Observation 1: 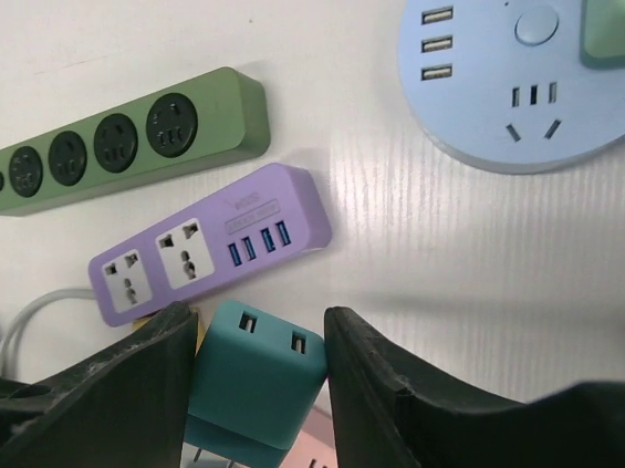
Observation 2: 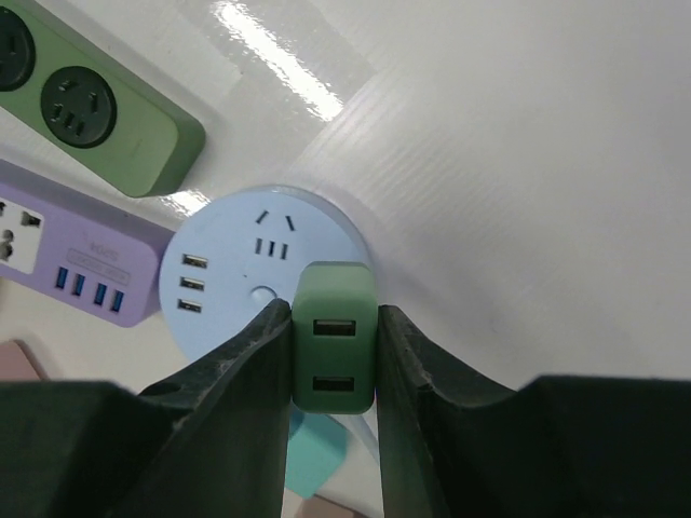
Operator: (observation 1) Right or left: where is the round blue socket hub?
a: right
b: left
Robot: a
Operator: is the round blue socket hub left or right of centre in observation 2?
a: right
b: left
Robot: b
